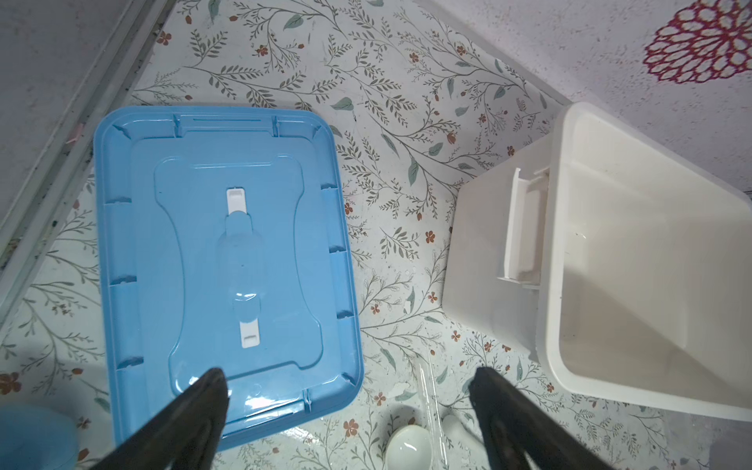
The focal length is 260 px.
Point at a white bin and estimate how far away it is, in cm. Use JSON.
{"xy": [599, 266], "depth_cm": 43.5}
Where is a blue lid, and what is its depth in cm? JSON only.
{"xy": [228, 286], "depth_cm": 28.7}
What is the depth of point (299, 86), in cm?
34.2
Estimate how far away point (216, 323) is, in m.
0.281
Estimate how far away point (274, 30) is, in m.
0.340
